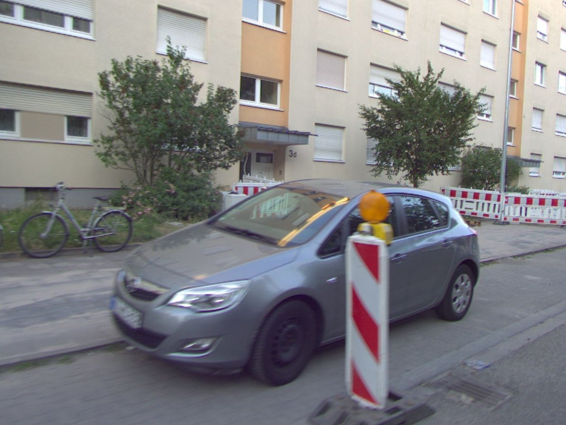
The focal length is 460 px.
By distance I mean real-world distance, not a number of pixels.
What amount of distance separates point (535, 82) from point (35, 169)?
28.4 meters

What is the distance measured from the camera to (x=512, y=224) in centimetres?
1580

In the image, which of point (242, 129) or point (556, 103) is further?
point (556, 103)

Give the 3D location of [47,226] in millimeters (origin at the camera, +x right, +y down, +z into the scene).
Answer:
(-3701, 217, 7040)

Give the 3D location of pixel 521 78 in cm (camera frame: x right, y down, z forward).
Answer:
(1434, -777, 2792)

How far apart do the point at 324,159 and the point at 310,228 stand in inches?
551

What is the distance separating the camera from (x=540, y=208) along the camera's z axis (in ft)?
62.7

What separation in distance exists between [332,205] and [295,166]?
12.1 meters

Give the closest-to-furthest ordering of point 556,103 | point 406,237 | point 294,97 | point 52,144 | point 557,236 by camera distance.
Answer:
point 406,237
point 52,144
point 557,236
point 294,97
point 556,103

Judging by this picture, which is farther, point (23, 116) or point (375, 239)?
point (23, 116)

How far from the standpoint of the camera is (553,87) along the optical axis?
98.1ft

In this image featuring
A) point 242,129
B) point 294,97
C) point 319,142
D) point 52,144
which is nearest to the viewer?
point 52,144

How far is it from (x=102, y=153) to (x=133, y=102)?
61.9 inches

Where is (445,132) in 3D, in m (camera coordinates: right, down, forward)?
(5.64, -2.69, 16.12)

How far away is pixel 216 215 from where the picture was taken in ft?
15.6

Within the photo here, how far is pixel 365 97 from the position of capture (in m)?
19.0

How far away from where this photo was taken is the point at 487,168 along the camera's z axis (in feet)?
71.7

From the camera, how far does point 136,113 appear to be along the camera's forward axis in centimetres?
1272

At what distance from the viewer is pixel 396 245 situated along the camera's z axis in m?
4.36

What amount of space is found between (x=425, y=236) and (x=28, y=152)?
10.4 m

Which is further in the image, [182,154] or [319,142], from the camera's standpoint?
[319,142]

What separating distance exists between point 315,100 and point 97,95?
26.7 feet

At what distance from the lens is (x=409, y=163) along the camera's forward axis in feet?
52.1
